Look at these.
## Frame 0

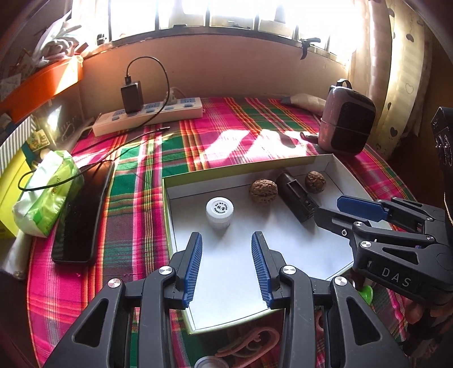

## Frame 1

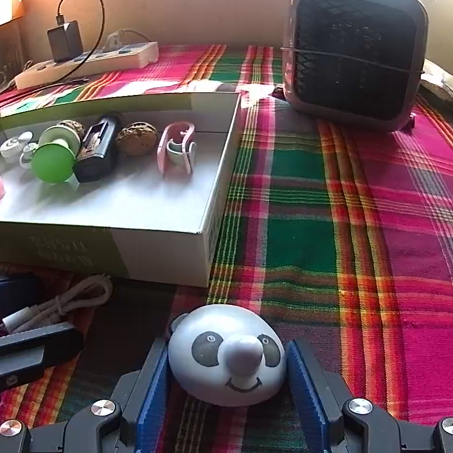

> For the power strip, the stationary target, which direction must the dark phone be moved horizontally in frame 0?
right
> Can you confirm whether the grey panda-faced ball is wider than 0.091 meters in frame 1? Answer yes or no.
no
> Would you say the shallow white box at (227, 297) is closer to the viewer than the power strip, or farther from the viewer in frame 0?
closer
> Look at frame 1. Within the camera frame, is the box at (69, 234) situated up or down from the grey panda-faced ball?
up
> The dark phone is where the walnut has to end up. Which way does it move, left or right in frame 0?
left
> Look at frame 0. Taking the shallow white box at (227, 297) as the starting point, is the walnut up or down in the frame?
up
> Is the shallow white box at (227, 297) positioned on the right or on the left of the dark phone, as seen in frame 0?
right
